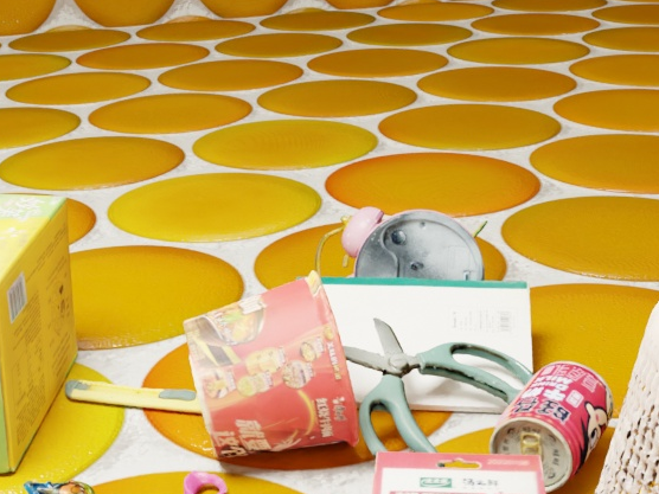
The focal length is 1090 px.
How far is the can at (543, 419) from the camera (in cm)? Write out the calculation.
Edges: (575, 362), (509, 453)
True size across the line of sight ≈ 8.2 cm
Size in the image = √((575 − 509)² + (453 − 362)²) = 112 px
Distance = focal length × true size ÷ size in the image = 1090 × 8.2 ÷ 112 = 79.8 cm
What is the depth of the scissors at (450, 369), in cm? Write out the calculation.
Edges: (349, 361), (519, 363)
True size across the line of sight ≈ 13.1 cm
Size in the image = √((519 − 349)² + (363 − 361)²) = 170 px
Distance = focal length × true size ÷ size in the image = 1090 × 13.1 ÷ 170 = 84.0 cm
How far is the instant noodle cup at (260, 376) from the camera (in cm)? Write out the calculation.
Edges: (253, 295), (287, 449)
True size across the line of sight ≈ 11.9 cm
Size in the image = √((287 − 253)² + (449 − 295)²) = 158 px
Distance = focal length × true size ÷ size in the image = 1090 × 11.9 ÷ 158 = 82.1 cm
